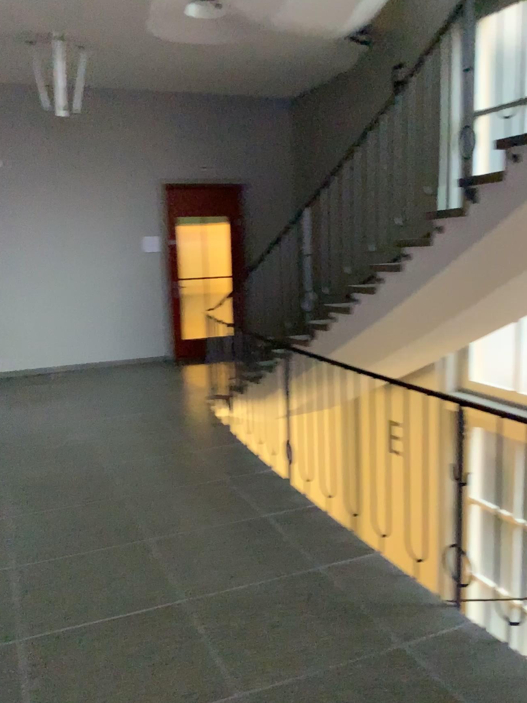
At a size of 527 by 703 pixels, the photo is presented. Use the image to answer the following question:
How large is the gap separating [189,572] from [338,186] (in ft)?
9.54

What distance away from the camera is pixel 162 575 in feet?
10.2

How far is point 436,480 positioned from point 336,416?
2.87 feet

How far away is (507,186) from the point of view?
3313mm

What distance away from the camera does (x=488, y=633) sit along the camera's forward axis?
257 cm

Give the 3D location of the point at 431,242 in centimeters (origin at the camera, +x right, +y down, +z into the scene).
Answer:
(100, -66, 390)

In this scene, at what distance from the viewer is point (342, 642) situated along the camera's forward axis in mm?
2575

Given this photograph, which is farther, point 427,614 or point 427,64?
point 427,64

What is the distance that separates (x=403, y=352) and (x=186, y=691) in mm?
3175

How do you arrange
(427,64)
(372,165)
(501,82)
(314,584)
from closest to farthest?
(314,584) < (501,82) < (427,64) < (372,165)

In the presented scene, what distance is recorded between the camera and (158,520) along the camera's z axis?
12.2ft

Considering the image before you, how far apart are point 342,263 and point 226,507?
202cm

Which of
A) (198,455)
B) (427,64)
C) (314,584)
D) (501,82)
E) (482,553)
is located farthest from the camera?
(198,455)

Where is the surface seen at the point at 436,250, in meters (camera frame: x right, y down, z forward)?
(1.03, -0.60, 3.85)

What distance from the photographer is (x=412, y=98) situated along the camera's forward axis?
12.7 feet

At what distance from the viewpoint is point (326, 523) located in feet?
12.0

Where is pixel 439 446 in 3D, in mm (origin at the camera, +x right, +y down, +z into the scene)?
(749, 404, 2771)

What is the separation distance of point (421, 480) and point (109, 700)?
1.56 m

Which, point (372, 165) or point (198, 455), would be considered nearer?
point (372, 165)

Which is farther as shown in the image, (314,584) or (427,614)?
(314,584)

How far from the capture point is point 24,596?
116 inches

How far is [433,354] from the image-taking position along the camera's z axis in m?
5.00

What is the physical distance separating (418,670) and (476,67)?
2865 mm
